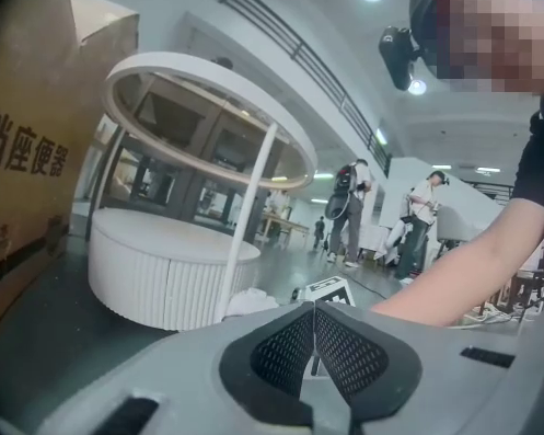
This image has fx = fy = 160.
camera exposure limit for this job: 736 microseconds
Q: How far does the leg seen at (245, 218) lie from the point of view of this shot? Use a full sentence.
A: The depth of the leg seen at (245, 218) is 0.23 m.
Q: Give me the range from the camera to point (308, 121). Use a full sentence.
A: Relative to the camera, point (308, 121) sits at a depth of 3.14 m.
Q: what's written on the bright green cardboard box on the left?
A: the cardboard box on the left is brown, not green, and it has chinese characters on it.
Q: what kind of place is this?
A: it looks like a big indoor hall or workshop with a grey floor and an upper level with railings.
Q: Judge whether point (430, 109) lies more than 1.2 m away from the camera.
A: yes
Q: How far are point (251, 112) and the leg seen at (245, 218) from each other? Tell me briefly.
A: Straight-line distance, point (251, 112) to the leg seen at (245, 218): 0.16 m.
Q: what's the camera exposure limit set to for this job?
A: 736 microseconds
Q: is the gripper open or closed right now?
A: the two black jaws look closed or nearly so, with their tips meeting.
